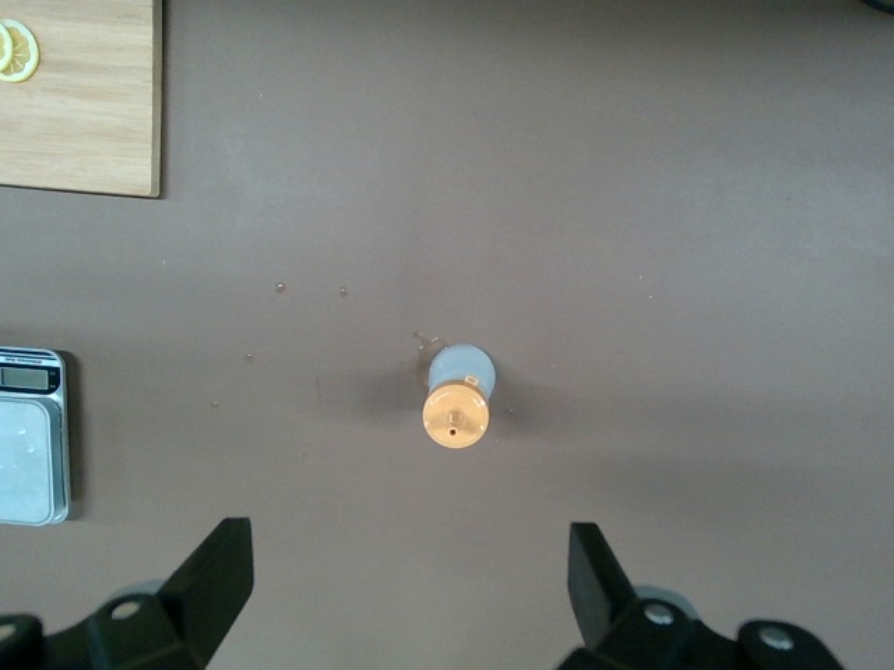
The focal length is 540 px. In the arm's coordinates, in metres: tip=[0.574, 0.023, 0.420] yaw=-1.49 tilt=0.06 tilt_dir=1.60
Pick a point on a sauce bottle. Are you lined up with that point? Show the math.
Sauce bottle: pixel (458, 399)
Going straight down, the gripper lands at: (459, 354)
Offset right in the picture ~ 0.003 m
Offset up in the picture ~ -0.020 m
Picture right, in the arm's axes = (cos(yaw), sin(yaw)) = (cos(-1.49), sin(-1.49)) = (0.081, -0.997)
Picture up, in the arm's axes = (-sin(yaw), cos(yaw)) = (0.997, 0.081)
Move = offset right * picture right + offset up * picture up = 0.003 * (0.081, -0.997) + (-0.020) * (0.997, 0.081) = (-0.020, -0.005) m
Target = tip + move = (0.574, 0.023) + (-0.020, -0.005) = (0.554, 0.018) m
Distance to move = sqrt((-0.020)**2 + (-0.005)**2) = 0.021 m
Lined up (within 0.02 m)? 0.021 >= 0.02, so no
